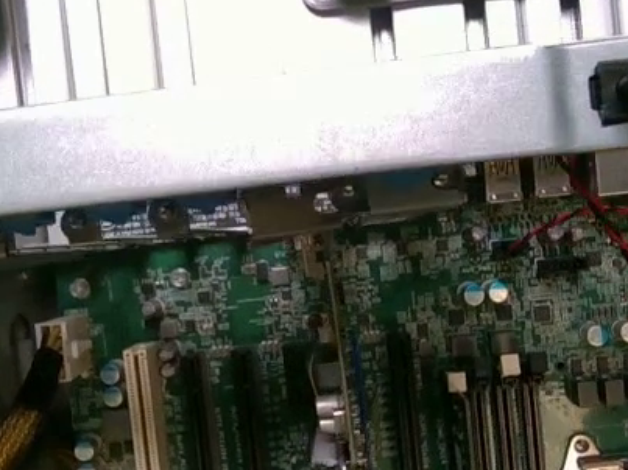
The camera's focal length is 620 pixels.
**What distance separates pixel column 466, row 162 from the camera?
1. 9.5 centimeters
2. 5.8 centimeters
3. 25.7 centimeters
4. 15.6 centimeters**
1.

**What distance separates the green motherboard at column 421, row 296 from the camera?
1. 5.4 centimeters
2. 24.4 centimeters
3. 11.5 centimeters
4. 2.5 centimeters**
2.

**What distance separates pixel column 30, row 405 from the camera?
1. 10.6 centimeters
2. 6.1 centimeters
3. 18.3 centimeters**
3.

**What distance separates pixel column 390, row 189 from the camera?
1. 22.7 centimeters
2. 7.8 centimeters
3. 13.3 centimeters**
3.

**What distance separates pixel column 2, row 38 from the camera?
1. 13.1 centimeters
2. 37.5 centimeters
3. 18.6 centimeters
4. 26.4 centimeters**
4.

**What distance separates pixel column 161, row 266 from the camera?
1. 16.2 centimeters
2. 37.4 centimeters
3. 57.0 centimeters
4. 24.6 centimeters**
4.

